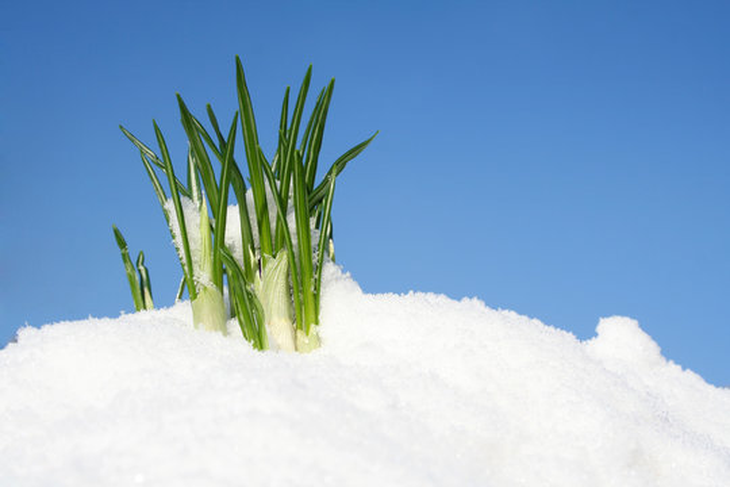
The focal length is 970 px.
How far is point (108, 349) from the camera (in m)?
0.283
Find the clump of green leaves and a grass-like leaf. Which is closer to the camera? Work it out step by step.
Clump of green leaves: pixel (261, 241), depth ≈ 31.9 cm
Grass-like leaf: pixel (129, 269), depth ≈ 36.5 cm
Comparison: 31.9 < 36.5
Closer to the camera: clump of green leaves
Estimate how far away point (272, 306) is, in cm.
31.1
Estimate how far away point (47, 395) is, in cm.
27.3
